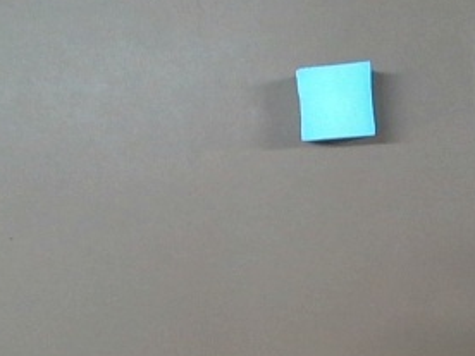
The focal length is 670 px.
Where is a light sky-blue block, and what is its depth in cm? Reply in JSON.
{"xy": [334, 92], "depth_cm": 54.4}
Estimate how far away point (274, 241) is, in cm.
62.5
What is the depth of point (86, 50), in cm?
61.1
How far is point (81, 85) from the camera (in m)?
0.616
